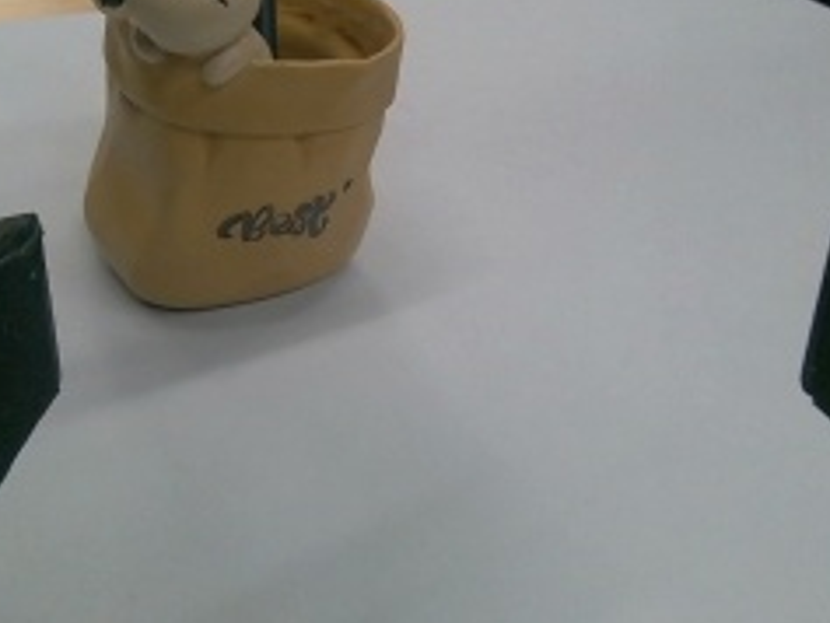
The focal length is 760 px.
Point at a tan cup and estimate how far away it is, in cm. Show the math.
Position in the image: (229, 187)
Edge pixels: (106, 121), (370, 155)
Apparent span = sqrt((370 - 106)^2 + (155 - 121)^2) = 266 px
True span: about 6.9 cm
Distance from the camera = focal length * true span / apparent span = 760 * 6.9 / 266 = 19.7 cm
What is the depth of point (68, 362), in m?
0.192
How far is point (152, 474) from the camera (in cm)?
17.2
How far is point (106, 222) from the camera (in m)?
0.203
